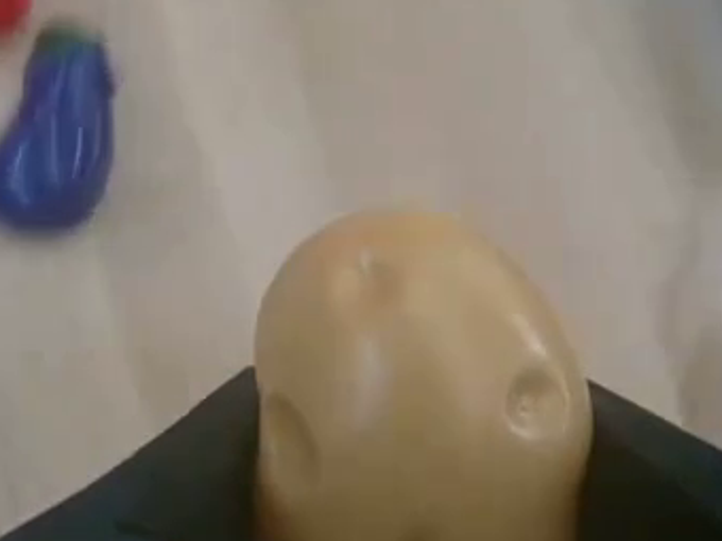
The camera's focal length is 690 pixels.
the spot at pixel (x=480, y=491) depth from viewpoint	0.07 m
the spot at pixel (x=183, y=291) or the spot at pixel (x=342, y=308) farther away	the spot at pixel (x=183, y=291)
distance the spot at pixel (x=342, y=308) to the spot at pixel (x=691, y=382)	0.31 m
the spot at pixel (x=168, y=416)–the spot at pixel (x=500, y=448) distance	0.19 m
range to the spot at pixel (x=691, y=382)	0.34 m
camera depth of the spot at pixel (x=168, y=416)	0.24 m
distance from camera to the spot at pixel (x=500, y=448)	0.07 m
the spot at pixel (x=451, y=242) camera depth	0.09 m
